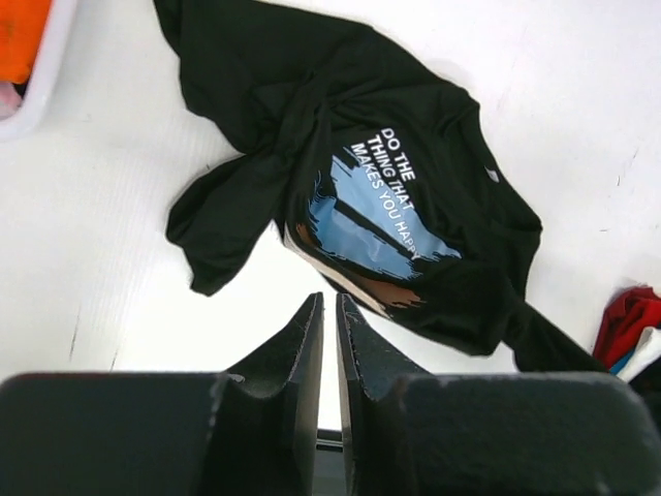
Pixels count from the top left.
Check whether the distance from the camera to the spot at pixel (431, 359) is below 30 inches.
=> yep
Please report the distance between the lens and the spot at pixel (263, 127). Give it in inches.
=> 15.6 inches
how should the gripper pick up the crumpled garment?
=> pinch a fold of fabric and lift gently
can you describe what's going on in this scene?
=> a gripper is pointed at a crumpled black garment with a printed front, lying on a white surface. part of a light-colored bin with orange stuff in it shows at the top left, and there's some red and white fabric at the right edge.
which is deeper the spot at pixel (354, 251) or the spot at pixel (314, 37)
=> the spot at pixel (354, 251)
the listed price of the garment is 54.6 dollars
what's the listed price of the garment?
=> 54.6 dollars
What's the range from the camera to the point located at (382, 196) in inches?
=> 17.7 inches
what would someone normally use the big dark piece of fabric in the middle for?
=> it's a piece of clothing, so it's for wearing on the upper body.
